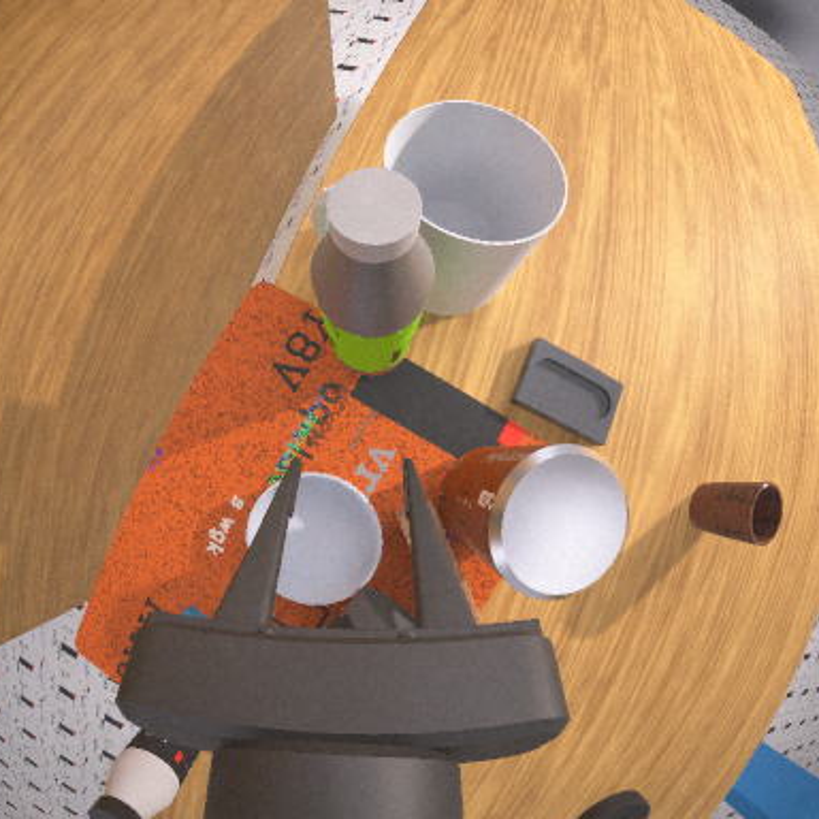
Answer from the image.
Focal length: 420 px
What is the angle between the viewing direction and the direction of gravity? about 8°
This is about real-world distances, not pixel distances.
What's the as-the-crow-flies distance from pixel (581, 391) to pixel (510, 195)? about 144 mm
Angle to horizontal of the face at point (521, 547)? about 0°
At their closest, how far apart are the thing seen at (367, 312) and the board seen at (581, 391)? about 78 mm
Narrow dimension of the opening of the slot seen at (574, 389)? about 24 mm
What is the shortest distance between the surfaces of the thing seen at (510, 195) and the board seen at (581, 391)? about 42 mm
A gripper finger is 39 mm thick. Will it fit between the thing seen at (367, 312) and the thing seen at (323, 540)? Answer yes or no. yes
